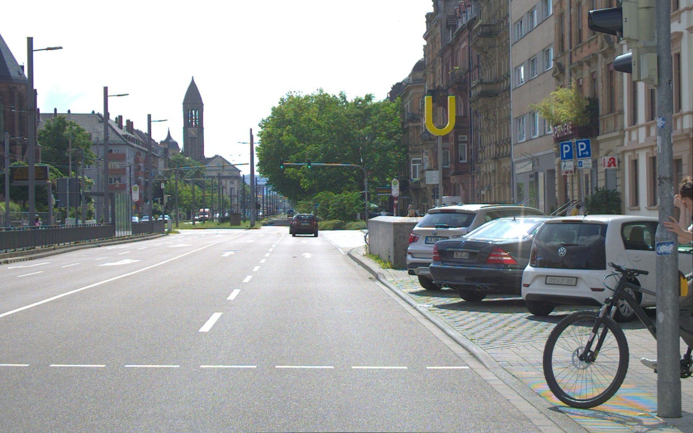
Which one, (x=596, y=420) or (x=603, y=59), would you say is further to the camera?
(x=603, y=59)

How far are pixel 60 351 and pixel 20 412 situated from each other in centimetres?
386

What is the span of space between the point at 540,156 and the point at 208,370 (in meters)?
62.3

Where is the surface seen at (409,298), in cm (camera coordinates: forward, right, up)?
(2199, 115, -152)

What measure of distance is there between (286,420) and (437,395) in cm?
184

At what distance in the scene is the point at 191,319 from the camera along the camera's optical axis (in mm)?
17145

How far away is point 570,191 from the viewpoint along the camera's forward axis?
209 ft

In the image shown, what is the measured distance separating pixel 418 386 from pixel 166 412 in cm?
251

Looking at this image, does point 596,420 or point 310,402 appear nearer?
point 596,420

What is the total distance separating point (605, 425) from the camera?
8.64 m

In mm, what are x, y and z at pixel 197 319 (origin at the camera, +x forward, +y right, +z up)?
(17157, -2027, -1479)

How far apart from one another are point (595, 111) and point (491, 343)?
42.8 metres

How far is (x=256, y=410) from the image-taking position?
30.3ft

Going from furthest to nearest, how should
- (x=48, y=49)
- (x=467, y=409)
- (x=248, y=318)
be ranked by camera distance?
1. (x=48, y=49)
2. (x=248, y=318)
3. (x=467, y=409)

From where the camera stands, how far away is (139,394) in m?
10.1

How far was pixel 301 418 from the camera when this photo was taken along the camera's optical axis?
349 inches

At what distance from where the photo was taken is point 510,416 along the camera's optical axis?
9.06 meters

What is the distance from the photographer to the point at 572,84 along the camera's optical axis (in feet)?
206

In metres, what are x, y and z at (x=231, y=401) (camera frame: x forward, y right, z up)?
(9.66, -0.88, -1.47)

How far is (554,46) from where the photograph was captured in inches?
2684

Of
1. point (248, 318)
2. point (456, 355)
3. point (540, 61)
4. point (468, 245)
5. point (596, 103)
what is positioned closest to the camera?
point (456, 355)

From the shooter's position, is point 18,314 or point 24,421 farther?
point 18,314

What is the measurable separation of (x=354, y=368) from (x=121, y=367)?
7.28 ft
